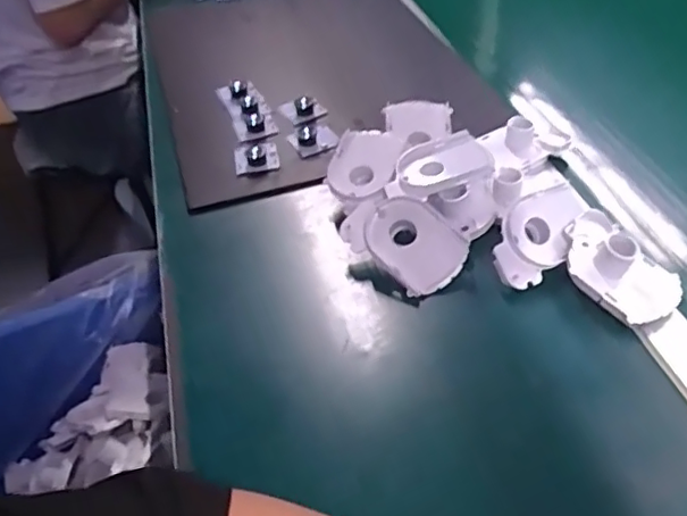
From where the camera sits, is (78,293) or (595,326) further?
(78,293)

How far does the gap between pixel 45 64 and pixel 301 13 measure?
406 millimetres

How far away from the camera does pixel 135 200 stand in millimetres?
1291

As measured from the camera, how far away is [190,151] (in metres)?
0.720

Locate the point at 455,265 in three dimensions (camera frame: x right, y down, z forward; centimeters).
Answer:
(9.1, 0.6, 53.2)

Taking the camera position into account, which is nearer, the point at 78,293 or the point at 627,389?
the point at 627,389

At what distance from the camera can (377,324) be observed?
0.521 meters

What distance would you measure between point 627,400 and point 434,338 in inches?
5.78

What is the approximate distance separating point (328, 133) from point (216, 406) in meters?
0.343

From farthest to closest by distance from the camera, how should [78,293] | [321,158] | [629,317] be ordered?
[78,293]
[321,158]
[629,317]

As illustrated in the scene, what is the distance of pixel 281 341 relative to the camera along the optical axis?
52.9cm

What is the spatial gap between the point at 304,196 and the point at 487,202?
0.181 metres

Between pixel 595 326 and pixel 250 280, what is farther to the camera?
pixel 250 280

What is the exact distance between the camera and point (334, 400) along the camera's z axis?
20.09 inches

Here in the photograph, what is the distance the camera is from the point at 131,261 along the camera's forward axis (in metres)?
0.753

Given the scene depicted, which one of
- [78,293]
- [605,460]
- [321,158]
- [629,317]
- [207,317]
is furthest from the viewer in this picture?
[78,293]

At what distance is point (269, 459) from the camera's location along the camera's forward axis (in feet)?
1.625

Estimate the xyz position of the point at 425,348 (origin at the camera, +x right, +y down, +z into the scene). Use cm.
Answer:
(6.4, 7.1, 51.8)

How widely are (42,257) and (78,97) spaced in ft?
2.320

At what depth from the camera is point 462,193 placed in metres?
0.569

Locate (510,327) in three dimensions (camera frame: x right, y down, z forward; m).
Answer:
(0.132, 0.055, 0.518)

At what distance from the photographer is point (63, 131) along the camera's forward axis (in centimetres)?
111.4

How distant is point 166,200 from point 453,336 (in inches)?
12.59
